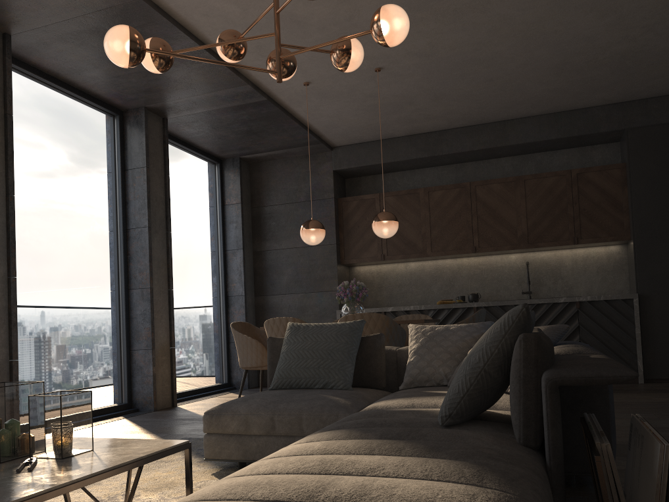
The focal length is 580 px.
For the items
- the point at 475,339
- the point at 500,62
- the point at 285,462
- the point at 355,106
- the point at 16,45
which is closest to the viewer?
the point at 285,462

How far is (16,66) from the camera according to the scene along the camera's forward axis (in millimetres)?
4827

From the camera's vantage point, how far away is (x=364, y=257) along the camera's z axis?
24.5 ft

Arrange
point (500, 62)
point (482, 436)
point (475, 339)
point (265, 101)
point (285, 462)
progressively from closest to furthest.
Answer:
1. point (285, 462)
2. point (482, 436)
3. point (475, 339)
4. point (500, 62)
5. point (265, 101)

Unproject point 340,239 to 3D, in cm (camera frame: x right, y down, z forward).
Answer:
(8, -14, 760)

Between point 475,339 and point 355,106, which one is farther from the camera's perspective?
point 355,106

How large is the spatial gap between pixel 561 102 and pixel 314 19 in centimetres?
324

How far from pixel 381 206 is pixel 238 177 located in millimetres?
1893

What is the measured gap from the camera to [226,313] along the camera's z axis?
7488 mm

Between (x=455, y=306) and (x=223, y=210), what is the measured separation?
10.6 feet

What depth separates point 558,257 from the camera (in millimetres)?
7001

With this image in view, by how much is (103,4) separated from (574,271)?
5577 mm

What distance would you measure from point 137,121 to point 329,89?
1927 millimetres

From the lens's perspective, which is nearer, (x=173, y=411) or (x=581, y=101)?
(x=173, y=411)

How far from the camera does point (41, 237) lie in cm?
487

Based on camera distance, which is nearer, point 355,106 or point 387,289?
point 355,106

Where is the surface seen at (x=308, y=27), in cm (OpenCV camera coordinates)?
(-20, -172, 466)

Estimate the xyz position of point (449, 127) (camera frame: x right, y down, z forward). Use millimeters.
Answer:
(1375, -1460, 7101)

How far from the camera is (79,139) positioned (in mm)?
5432

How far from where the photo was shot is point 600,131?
6.56 meters

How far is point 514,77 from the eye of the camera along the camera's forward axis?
576 cm

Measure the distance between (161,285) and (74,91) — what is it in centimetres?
195

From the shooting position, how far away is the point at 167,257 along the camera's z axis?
603 centimetres
